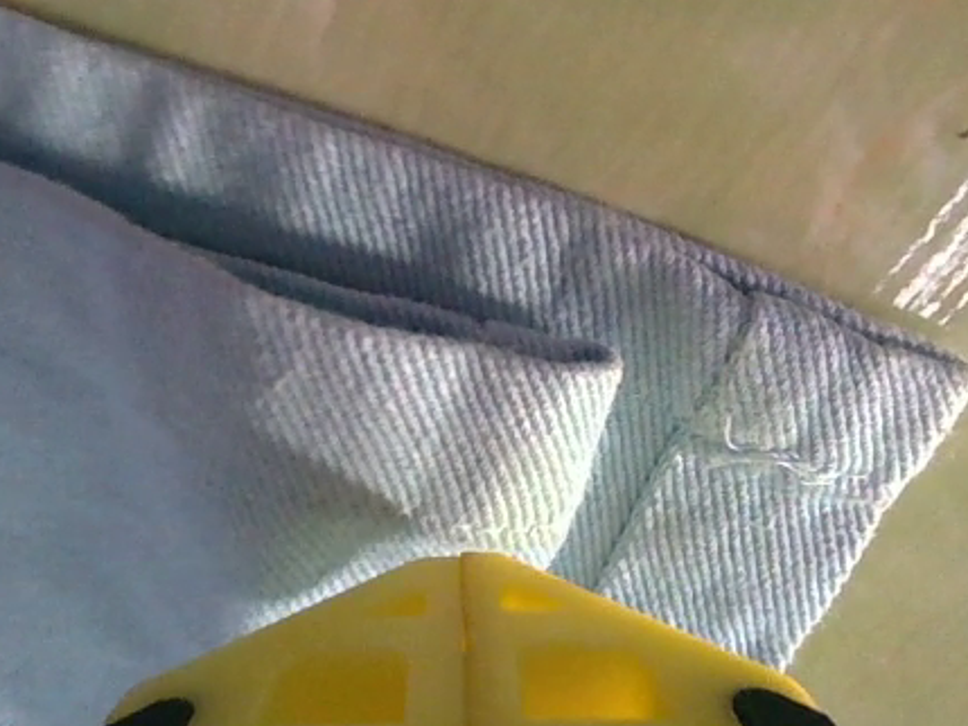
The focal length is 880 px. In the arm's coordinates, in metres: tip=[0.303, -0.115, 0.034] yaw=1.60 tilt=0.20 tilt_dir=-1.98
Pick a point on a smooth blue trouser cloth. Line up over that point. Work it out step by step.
Smooth blue trouser cloth: at (718, 492)
Where the gripper would land: (472, 562)
Gap right in the image ≈ 0.028 m
Gap up in the image ≈ 0.001 m
Image right, in the arm's axes = (cos(yaw), sin(yaw)) = (cos(1.60), sin(1.60)) = (-0.029, 1.000)
Image up, in the arm's axes = (-sin(yaw), cos(yaw)) = (-1.000, -0.029)
Move = gap right * image right + gap up * image up = 0.028 * (-0.029, 1.000) + 0.001 * (-1.000, -0.029) = (-0.002, 0.028) m
Goal = tip + move = (0.303, -0.115) + (-0.002, 0.028) = (0.301, -0.087) m
Distance to move = sqrt((-0.002)^2 + 0.028^2) = 0.028 m
Lined up before moving (within 0.02 m)? 0.028 >= 0.02, so no
